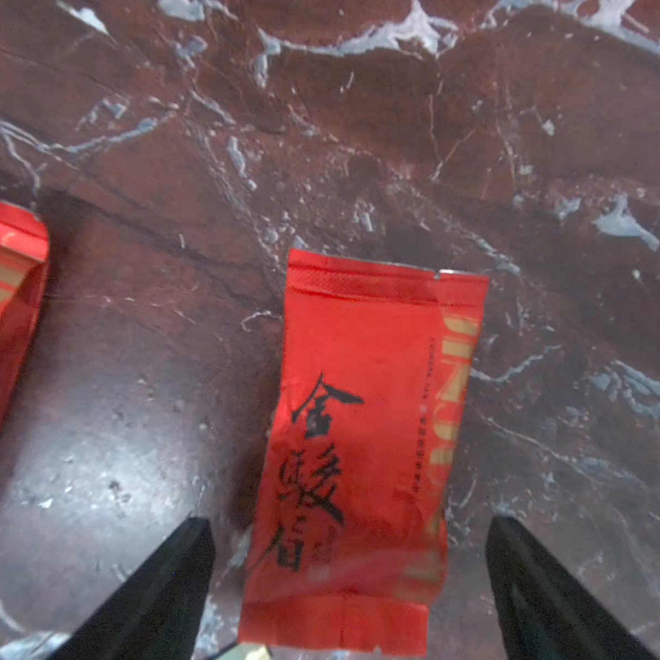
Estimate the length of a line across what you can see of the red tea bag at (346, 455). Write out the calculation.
Real size ≈ 4.7 cm
Opposite edges: (268, 445), (449, 470)
Size in the image = √((449 - 268)² + (470 - 445)²) = 183 px
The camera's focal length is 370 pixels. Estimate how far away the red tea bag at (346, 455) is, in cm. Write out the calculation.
Depth = focal length × real size / size in the image = 370 × 4.7 / 183 = 9.5 cm
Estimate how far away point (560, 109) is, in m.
0.126
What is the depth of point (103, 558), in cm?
10.7
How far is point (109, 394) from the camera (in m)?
0.108
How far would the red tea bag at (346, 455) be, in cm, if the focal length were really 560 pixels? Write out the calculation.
Depth = focal length × real size / size in the image = 560 × 4.7 / 183 = 14.4 cm
